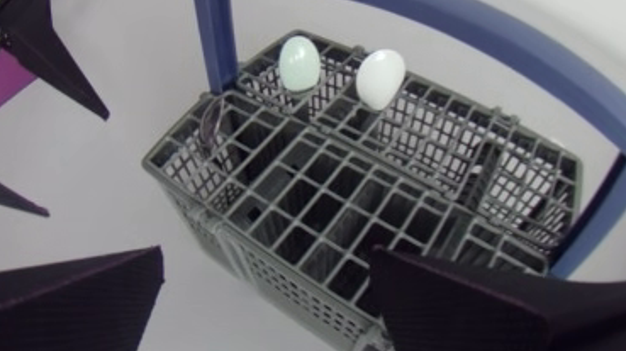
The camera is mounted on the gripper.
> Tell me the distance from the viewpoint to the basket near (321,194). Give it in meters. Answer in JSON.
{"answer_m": 0.179}
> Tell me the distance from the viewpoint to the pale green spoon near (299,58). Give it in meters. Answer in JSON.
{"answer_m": 0.211}
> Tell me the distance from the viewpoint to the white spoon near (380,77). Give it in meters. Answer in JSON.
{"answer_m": 0.182}
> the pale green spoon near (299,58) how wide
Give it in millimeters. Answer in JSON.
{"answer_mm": 26}
